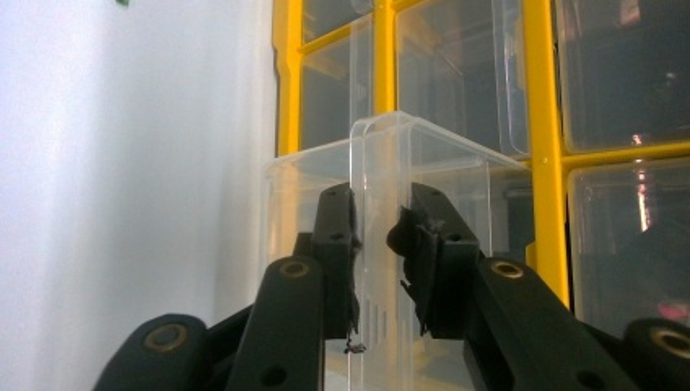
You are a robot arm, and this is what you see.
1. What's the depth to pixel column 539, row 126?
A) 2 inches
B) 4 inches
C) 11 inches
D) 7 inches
D)
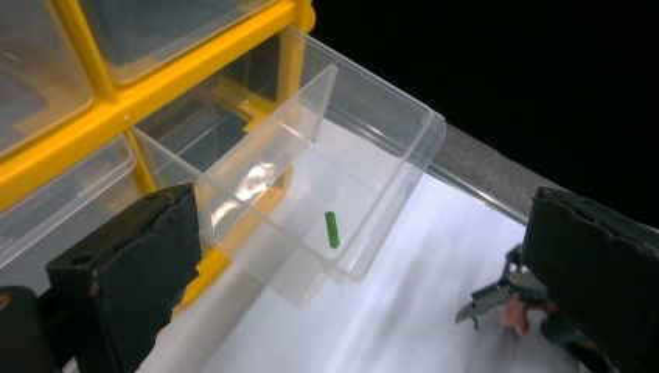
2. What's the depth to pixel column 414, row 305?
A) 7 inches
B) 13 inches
B)
